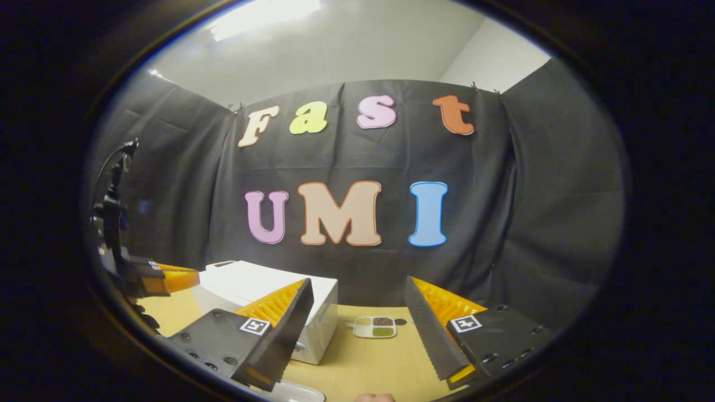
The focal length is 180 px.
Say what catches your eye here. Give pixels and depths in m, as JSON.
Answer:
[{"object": "food tray", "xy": [375, 327], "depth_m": 0.527}]

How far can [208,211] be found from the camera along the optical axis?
85.5 cm

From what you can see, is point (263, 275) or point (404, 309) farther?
point (404, 309)

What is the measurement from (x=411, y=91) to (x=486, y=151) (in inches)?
20.02

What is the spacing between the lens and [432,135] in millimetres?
704

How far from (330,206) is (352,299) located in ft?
1.641

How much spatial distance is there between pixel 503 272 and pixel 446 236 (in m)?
0.375

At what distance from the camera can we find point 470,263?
667 mm

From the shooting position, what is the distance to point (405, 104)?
726 millimetres

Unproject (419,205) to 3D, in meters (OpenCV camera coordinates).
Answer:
(0.250, 0.001, 0.704)

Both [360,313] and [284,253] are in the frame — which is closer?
[360,313]

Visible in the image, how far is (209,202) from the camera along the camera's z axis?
861 mm

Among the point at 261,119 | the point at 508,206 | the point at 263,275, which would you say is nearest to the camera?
the point at 263,275

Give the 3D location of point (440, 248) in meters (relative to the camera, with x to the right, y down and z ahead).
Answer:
(0.347, 0.209, 0.687)

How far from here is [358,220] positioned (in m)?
0.734

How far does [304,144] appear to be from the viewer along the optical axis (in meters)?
0.786

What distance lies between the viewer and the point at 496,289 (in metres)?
0.575

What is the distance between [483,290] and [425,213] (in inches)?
22.76
